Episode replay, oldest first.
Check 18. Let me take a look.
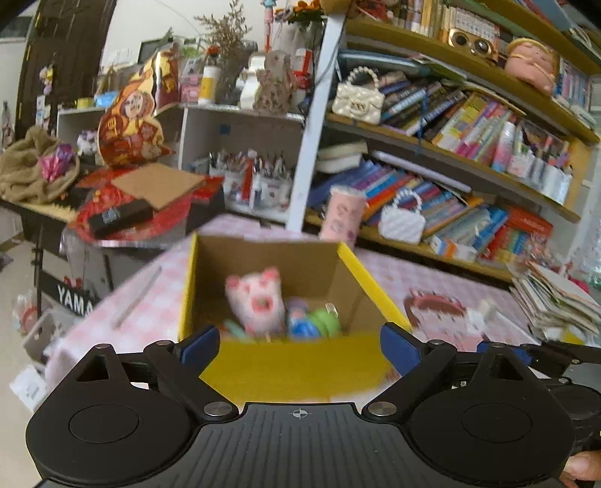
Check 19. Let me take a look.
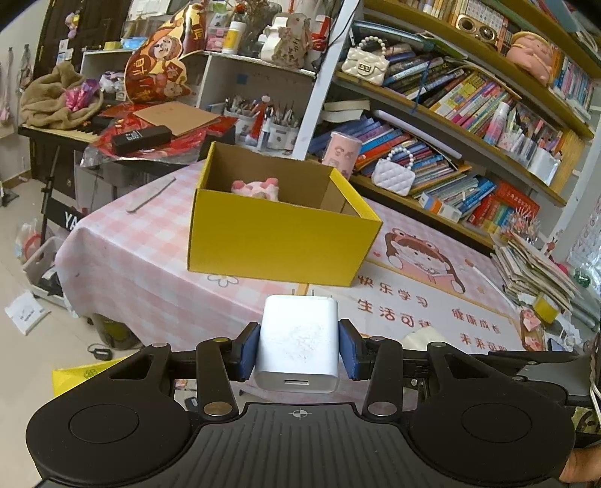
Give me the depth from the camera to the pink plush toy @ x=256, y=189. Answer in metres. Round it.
0.45 metres.

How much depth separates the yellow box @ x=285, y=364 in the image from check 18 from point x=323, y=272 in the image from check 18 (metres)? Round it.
0.22 metres.

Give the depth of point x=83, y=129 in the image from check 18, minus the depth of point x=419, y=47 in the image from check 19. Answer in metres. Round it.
0.30 metres.

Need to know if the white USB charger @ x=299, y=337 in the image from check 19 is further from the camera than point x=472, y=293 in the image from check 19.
No.

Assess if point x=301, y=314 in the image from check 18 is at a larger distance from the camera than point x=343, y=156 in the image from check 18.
No.

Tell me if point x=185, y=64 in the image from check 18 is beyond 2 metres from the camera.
No.

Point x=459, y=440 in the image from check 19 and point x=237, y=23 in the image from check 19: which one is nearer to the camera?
Point x=459, y=440 in the image from check 19.

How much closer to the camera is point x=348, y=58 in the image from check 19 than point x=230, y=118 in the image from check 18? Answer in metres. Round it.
0.33 metres.

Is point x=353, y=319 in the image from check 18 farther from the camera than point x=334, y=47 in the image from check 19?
No.

